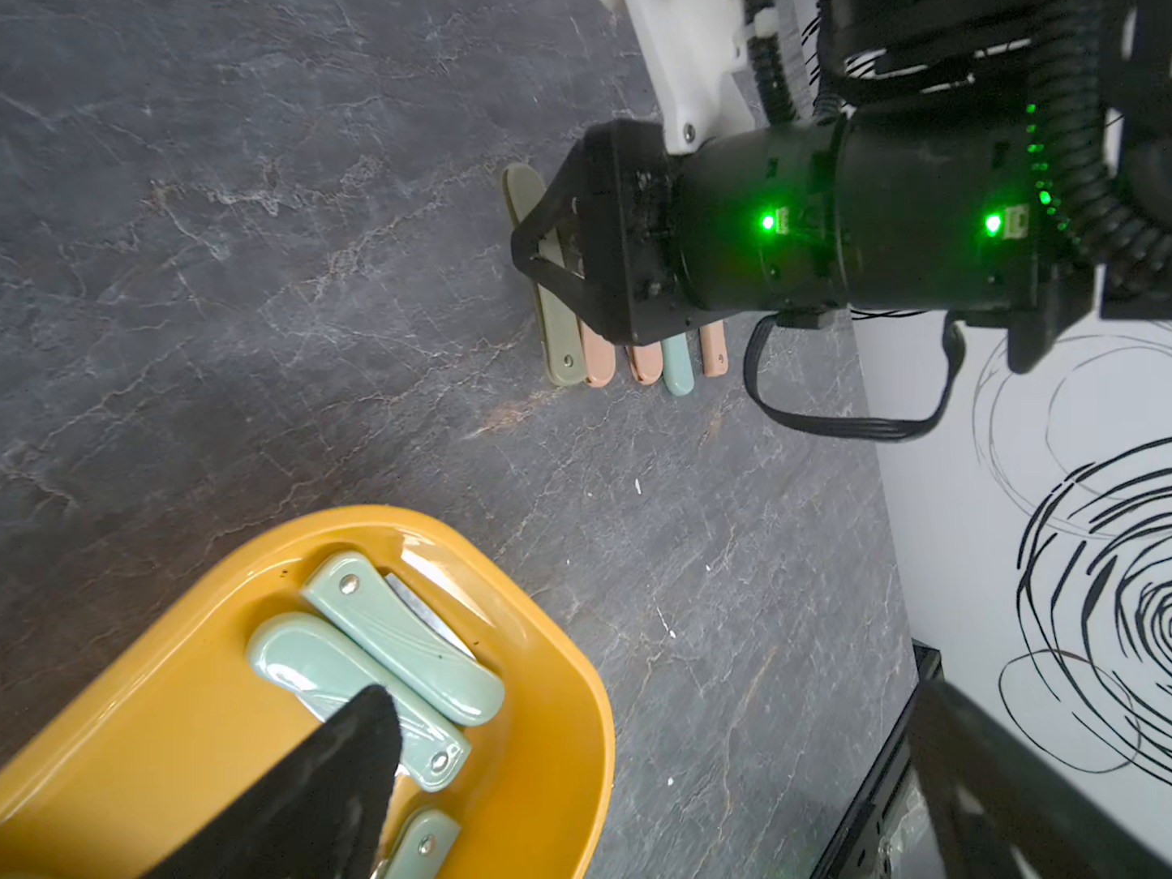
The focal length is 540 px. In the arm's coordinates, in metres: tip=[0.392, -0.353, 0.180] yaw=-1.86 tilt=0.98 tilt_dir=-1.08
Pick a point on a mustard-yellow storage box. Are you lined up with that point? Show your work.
Mustard-yellow storage box: pixel (554, 663)
Where the gripper would land, going straight down: (345, 593)
Error right in the image ≈ 0.060 m
Error up in the image ≈ -0.027 m
Image right, in the arm's axes = (cos(yaw), sin(yaw)) = (cos(-1.86), sin(-1.86)) = (-0.285, -0.958)
Image up, in the arm's axes = (-sin(yaw), cos(yaw)) = (0.958, -0.285)
Move = error right × image right + error up × image up = 0.060 × (-0.285, -0.958) + (-0.027) × (0.958, -0.285) = (-0.043, -0.050) m
New position = tip + move = (0.392, -0.353) + (-0.043, -0.050) = (0.349, -0.403) m
Distance to move = √((-0.043)² + (-0.050)²) = 0.066 m
Lined up (within 0.02 m)? 0.066 ≥ 0.02, so no
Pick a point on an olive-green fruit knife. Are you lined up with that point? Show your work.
Olive-green fruit knife: pixel (560, 335)
Where the gripper would land, going straight down: (345, 593)
Error right in the image ≈ 0.096 m
Error up in the image ≈ 0.111 m
Image right, in the arm's axes = (cos(yaw), sin(yaw)) = (cos(-1.86), sin(-1.86)) = (-0.285, -0.958)
Image up, in the arm's axes = (-sin(yaw), cos(yaw)) = (0.958, -0.285)
Move = error right × image right + error up × image up = 0.096 × (-0.285, -0.958) + 0.111 × (0.958, -0.285) = (0.079, -0.124) m
New position = tip + move = (0.392, -0.353) + (0.079, -0.124) = (0.471, -0.477) m
Distance to move = √(0.079² + (-0.124)²) = 0.147 m
Lined up (within 0.02 m)? 0.147 ≥ 0.02, so no
